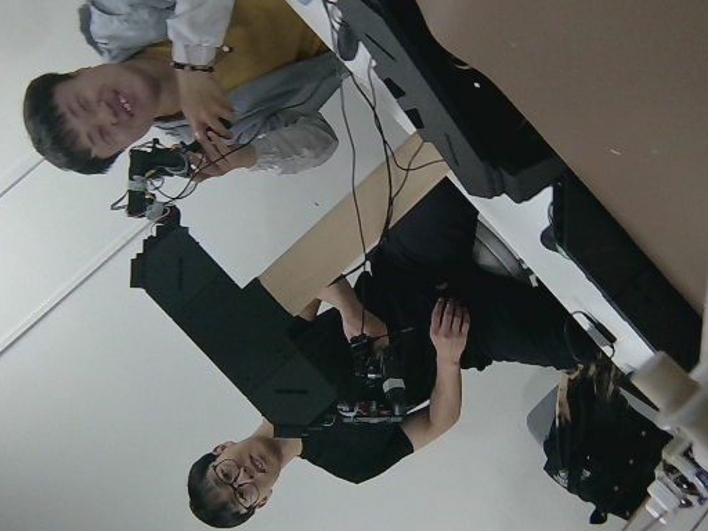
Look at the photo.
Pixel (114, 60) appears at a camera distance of 1.36 metres.
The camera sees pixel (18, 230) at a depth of 2.39 metres.
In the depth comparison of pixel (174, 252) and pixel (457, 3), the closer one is pixel (457, 3).
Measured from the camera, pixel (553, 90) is 0.47 metres away.
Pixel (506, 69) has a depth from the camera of 0.50 metres.
